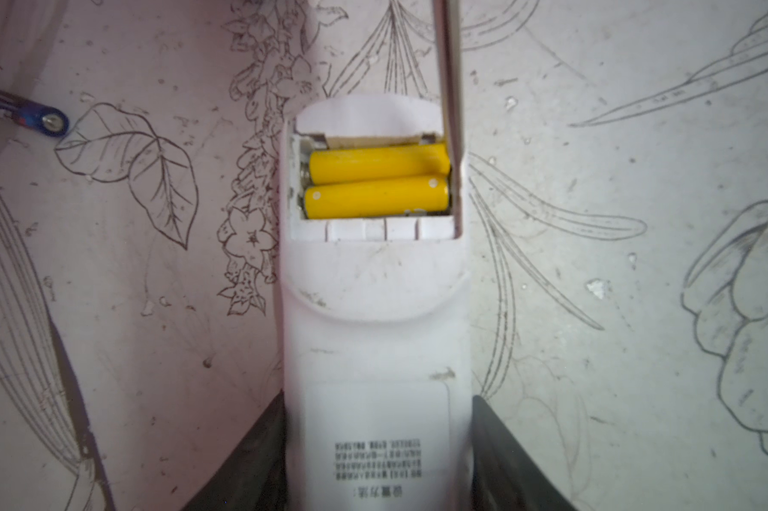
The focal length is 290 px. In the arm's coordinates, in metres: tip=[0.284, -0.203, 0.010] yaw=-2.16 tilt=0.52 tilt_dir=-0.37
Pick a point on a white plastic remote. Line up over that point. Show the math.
White plastic remote: pixel (370, 353)
Where the gripper would land: (376, 415)
Gap right in the picture ≈ 0.000 m
Gap up in the picture ≈ 0.023 m
Picture right, in the arm's axes = (cos(yaw), sin(yaw)) = (cos(-2.16), sin(-2.16)) = (-0.556, -0.831)
Picture up, in the arm's axes = (-sin(yaw), cos(yaw)) = (0.831, -0.556)
Move = gap right · picture right + gap up · picture up = 0.000 · (-0.556, -0.831) + 0.023 · (0.831, -0.556) = (0.019, -0.013) m
Goal = tip + move = (0.284, -0.203) + (0.019, -0.013) = (0.303, -0.216) m
Distance to move = √(0.019² + (-0.013)²) = 0.023 m
Lined up to begin with (within 0.02 m)? 0.023 ≥ 0.02, so no
